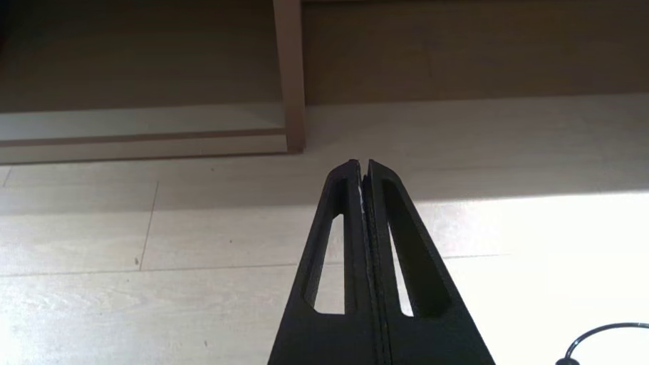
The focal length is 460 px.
what is distance of the shoe shelf at (78, 69) to the camera
Roughly is fine. -> 992 millimetres from the camera.
Tell me if the surface at (33, 196) is farther away than the surface at (240, 296). -> yes
Say which is more distant from the camera: the surface at (94, 13) or the surface at (105, 181). -> The surface at (94, 13) is deeper.
depth of the surface at (203, 250)
Roughly is fine. -> Approximately 819 millimetres.
What is the direct line distance between the surface at (33, 196) and the shoe shelf at (78, 69)? Roughly is fine. -> I get 290 millimetres.
